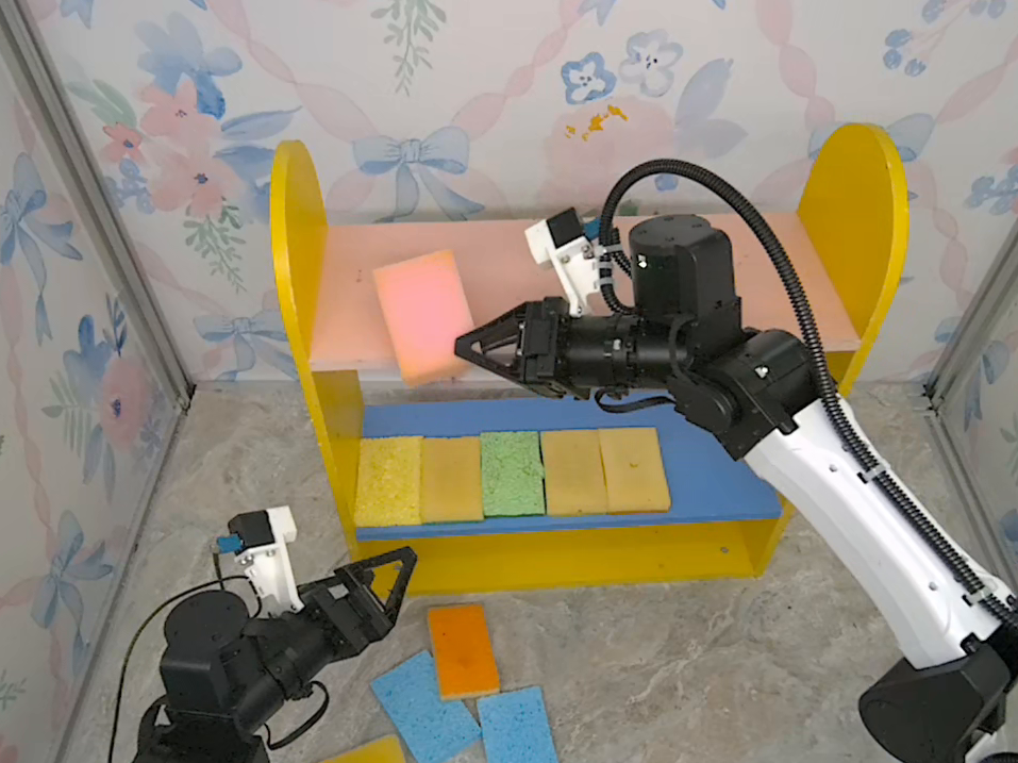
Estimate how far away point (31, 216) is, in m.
0.90
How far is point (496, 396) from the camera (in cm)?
122.3
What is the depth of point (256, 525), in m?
0.65
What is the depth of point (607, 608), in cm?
99.6
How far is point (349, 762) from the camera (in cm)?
86.1
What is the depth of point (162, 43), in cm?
87.3
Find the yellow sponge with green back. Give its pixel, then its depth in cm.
(451, 465), 93.1 cm
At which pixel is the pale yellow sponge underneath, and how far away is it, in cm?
(577, 478), 91.7 cm
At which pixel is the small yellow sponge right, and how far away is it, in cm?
(635, 473), 92.2 cm
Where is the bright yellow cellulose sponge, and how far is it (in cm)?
(388, 473), 92.4 cm
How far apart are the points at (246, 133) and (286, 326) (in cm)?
44.1
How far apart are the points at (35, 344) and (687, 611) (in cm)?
83.2
